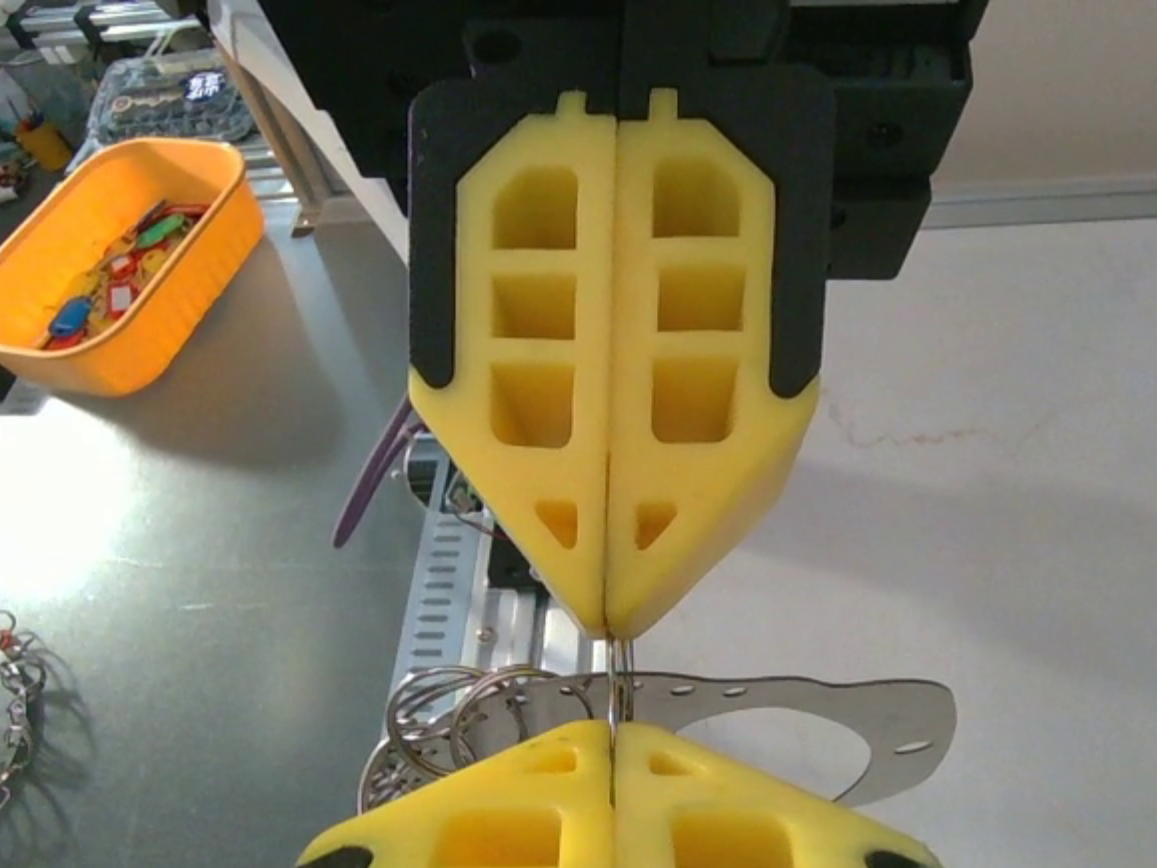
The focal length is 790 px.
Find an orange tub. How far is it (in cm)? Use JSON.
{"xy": [92, 209], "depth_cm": 67.2}
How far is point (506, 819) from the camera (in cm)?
7.2
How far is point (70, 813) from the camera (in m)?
0.44
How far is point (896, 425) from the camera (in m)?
0.51
